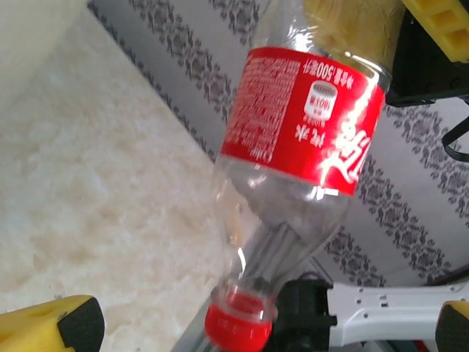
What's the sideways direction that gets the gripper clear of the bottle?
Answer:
left
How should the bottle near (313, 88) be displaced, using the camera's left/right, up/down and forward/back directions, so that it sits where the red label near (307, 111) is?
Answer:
left: 0.1 in; down: 0.3 in; forward: 0.0 in
